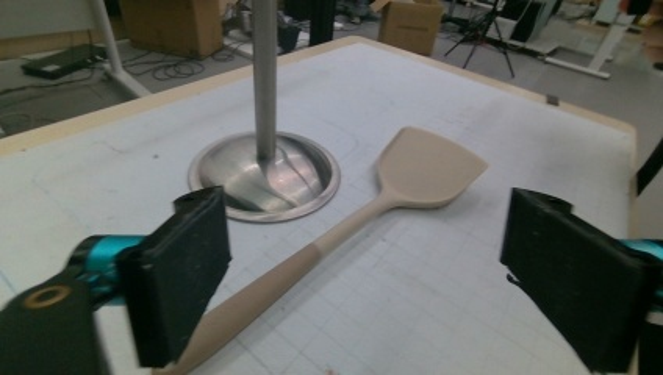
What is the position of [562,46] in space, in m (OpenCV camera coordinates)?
(2.408, -1.482, 3.518)

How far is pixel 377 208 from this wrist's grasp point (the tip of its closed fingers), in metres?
0.20

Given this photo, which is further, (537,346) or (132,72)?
(132,72)

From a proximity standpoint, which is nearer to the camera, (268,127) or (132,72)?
(268,127)

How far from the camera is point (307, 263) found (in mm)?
251

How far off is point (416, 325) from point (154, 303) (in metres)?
0.21

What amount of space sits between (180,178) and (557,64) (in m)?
3.62

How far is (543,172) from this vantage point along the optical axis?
400 mm

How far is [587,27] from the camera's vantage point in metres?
3.55

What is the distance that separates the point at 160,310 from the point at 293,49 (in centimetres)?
259.3

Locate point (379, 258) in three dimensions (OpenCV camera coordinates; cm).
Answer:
(3.8, 5.7, 27.3)

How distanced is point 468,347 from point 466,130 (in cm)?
31.5

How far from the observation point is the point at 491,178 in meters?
0.38

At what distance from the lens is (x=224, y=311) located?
0.21m

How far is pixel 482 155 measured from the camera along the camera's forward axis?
16.34 inches

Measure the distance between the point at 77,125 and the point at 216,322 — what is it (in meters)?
0.30

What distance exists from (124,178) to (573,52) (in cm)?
422.3

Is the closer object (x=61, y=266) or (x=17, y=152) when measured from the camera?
(x=61, y=266)

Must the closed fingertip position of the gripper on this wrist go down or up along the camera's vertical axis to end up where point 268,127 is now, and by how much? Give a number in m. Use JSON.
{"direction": "up", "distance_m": 0.062}

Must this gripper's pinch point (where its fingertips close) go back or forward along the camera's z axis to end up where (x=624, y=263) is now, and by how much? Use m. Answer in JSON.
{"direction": "back", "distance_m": 0.054}

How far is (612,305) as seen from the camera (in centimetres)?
6.2

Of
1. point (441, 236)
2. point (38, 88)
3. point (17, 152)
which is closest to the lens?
point (441, 236)

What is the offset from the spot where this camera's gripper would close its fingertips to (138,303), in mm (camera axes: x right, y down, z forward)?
(-45, 14, -52)

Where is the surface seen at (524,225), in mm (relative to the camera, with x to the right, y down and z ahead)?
(51, 10, 89)

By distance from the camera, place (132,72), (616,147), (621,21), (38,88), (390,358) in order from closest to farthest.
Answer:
1. (390,358)
2. (616,147)
3. (38,88)
4. (132,72)
5. (621,21)

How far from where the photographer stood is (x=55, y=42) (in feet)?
6.60

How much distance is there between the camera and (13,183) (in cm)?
29.2
